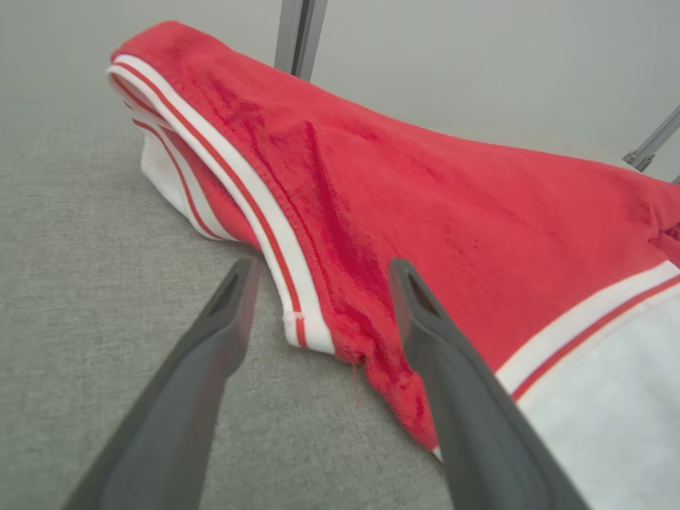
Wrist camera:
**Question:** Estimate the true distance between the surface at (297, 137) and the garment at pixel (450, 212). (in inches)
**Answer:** Roughly 3.2 in.

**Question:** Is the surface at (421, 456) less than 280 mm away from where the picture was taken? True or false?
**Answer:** True.

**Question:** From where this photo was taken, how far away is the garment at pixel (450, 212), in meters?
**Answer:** Roughly 0.170 m.

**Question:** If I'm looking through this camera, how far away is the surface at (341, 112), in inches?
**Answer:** Roughly 7.2 in.

